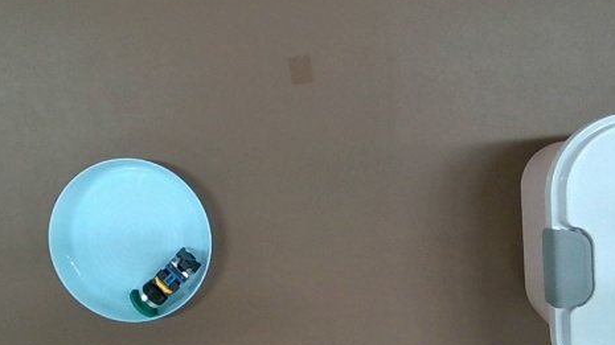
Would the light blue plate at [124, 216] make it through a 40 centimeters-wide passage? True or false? True
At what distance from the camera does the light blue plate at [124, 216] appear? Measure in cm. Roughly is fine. Approximately 58 centimeters
